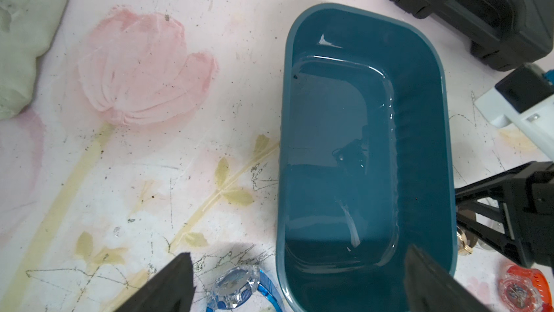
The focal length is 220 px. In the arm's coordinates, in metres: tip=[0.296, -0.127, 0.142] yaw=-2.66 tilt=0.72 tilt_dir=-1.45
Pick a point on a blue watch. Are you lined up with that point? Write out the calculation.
Blue watch: at (244, 279)
Spot straight below the gripper: (261, 221)
Error right in the picture ≈ -0.015 m
Error up in the picture ≈ -0.038 m
Picture right, in the arm's axes = (cos(yaw), sin(yaw)) = (cos(-2.66), sin(-2.66)) = (-0.886, -0.463)
Picture up, in the arm's axes = (-sin(yaw), cos(yaw)) = (0.463, -0.886)
Move = error right × picture right + error up × picture up = -0.015 × (-0.886, -0.463) + (-0.038) × (0.463, -0.886) = (-0.004, 0.041) m
Target = tip + move = (0.296, -0.127) + (-0.004, 0.041) = (0.292, -0.086) m
Distance to move = √((-0.004)² + 0.041²) = 0.041 m
Lined up (within 0.02 m)? 0.041 ≥ 0.02, so no
